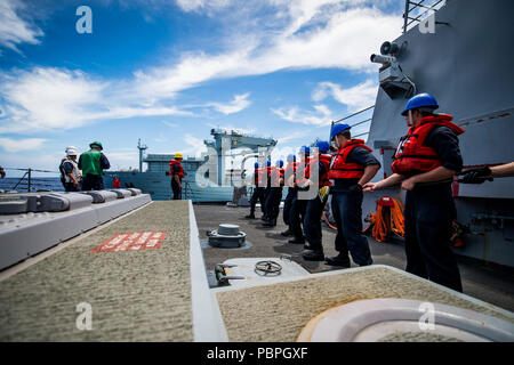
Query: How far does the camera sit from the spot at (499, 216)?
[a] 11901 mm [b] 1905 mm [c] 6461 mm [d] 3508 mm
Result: d
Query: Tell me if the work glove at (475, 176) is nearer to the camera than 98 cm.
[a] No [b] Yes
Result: a
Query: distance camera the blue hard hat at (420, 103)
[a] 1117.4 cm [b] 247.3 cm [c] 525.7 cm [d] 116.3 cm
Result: b
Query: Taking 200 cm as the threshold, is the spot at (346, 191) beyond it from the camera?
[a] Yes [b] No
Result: a
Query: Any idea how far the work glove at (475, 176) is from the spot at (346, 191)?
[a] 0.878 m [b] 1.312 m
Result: b
